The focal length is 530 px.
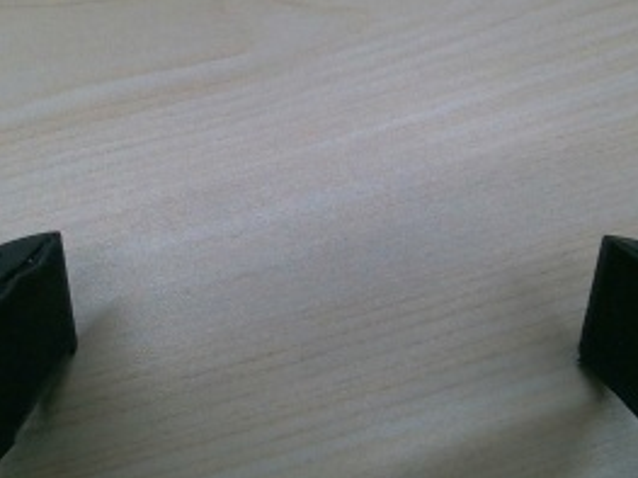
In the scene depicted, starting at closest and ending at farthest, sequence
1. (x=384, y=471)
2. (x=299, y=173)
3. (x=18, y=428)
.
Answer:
(x=18, y=428) → (x=384, y=471) → (x=299, y=173)

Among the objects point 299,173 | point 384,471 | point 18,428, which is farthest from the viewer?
point 299,173

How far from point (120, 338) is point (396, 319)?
53 mm

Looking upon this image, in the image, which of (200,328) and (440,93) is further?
(440,93)

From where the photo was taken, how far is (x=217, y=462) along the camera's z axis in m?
0.091

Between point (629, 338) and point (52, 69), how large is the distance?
0.131m

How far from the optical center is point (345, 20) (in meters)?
0.134

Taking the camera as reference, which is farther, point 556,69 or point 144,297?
point 556,69

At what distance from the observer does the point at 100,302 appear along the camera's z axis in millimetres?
101

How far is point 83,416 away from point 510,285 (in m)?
0.085

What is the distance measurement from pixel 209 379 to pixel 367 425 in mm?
30

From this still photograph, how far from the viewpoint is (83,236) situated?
0.348ft

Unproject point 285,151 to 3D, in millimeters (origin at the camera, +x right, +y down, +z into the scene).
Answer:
(-8, -19, 117)

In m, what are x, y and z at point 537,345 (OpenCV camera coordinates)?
(0.041, 0.020, 0.103)

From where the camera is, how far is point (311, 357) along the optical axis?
0.325 feet

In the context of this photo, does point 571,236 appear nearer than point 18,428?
No

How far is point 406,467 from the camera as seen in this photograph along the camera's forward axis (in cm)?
9.3

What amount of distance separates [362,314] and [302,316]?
12mm

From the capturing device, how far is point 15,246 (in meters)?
0.077

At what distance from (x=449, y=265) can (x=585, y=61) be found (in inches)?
2.60

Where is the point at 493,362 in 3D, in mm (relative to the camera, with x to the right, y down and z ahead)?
(32, 23, 101)

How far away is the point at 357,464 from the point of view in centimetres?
9.2

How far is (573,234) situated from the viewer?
0.112m
